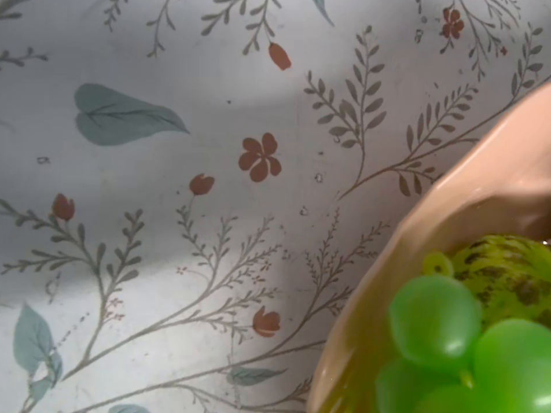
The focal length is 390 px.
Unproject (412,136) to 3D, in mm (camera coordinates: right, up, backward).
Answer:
(63, 30, -170)

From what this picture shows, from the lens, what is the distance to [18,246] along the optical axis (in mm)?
139

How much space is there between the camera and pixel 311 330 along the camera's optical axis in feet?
0.53

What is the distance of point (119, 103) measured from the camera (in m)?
0.14

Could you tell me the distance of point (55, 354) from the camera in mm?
142

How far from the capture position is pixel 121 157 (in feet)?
0.48

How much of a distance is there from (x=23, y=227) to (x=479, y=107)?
0.614 feet

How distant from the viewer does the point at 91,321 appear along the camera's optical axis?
14.4cm

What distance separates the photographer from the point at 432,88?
172 mm

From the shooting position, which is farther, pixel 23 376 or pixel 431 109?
pixel 431 109

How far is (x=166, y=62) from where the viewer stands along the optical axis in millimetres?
148

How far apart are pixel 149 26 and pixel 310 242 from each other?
0.09 m

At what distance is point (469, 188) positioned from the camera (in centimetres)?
11.3

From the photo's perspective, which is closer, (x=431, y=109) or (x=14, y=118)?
(x=14, y=118)

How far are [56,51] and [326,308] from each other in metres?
0.12

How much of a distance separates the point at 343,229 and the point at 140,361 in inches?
3.47

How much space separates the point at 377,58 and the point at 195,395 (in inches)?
5.75

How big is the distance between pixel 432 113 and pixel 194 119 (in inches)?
4.03

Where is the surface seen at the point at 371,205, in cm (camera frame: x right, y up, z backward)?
(4.2, 0.1, -16.6)

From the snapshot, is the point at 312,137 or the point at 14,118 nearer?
the point at 14,118

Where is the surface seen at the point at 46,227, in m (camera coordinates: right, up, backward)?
(-0.070, -0.007, -0.141)
